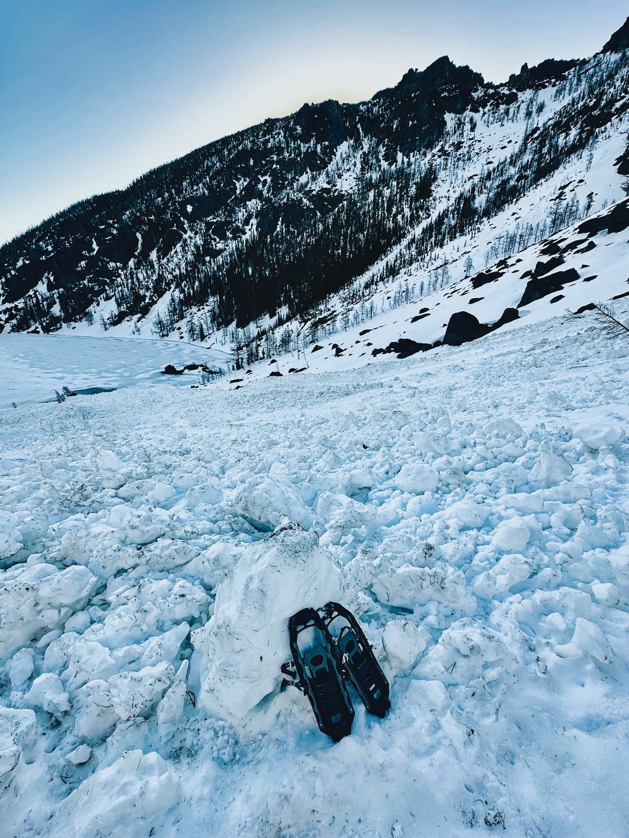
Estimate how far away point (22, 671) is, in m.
2.703
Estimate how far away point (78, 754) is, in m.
2.152
